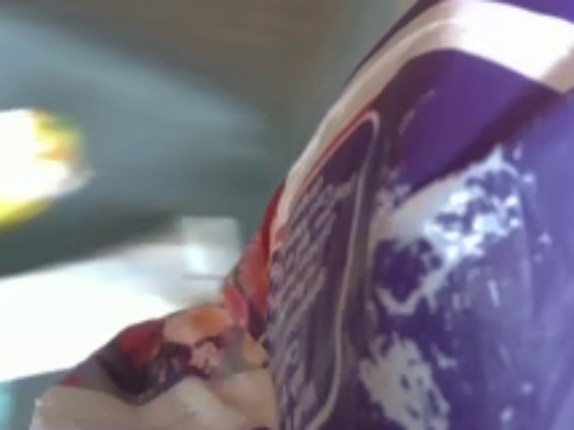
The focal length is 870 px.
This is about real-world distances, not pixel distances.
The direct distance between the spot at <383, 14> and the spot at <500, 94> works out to 49.3 cm.
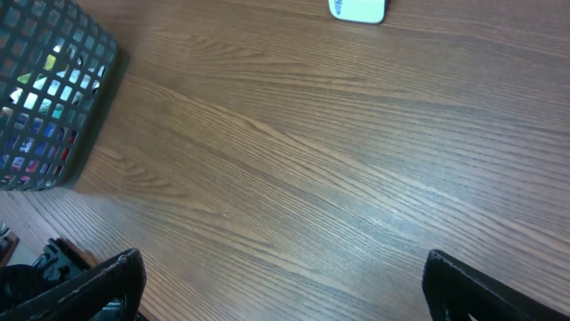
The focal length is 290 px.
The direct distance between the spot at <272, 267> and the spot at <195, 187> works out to 19.1 cm.
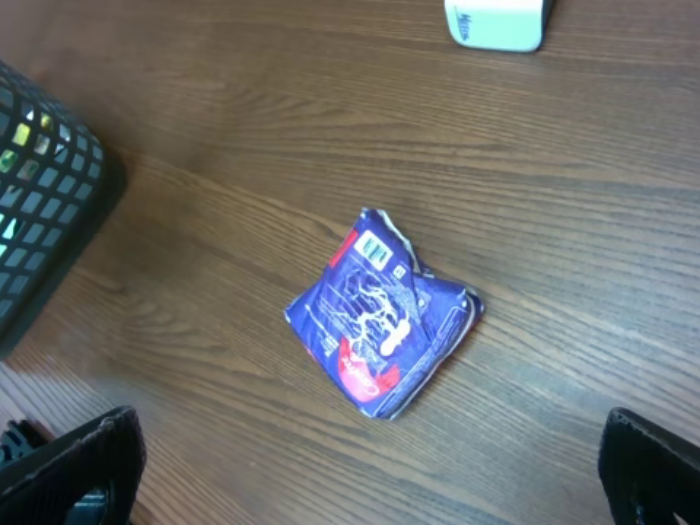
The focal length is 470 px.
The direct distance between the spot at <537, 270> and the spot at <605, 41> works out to 21.6 cm.
